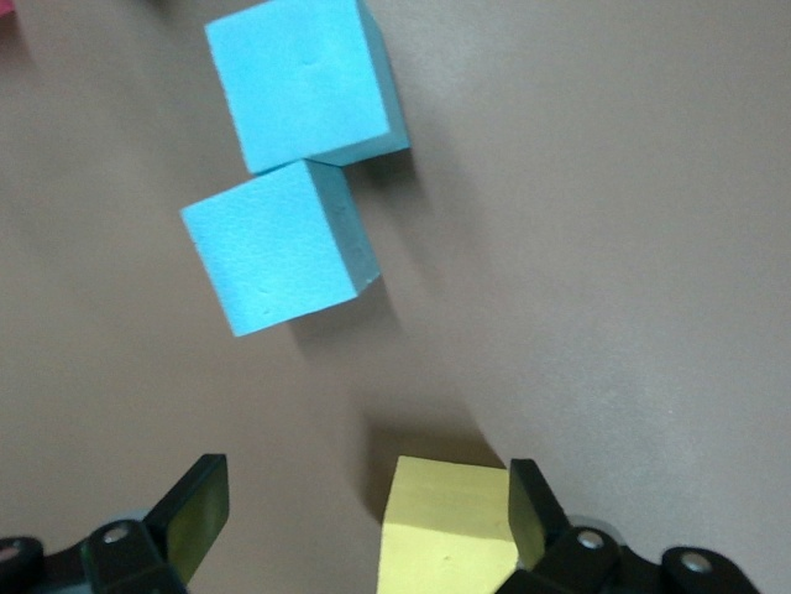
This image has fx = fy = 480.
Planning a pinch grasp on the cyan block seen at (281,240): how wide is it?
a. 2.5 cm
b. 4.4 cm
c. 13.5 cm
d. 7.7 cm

d.

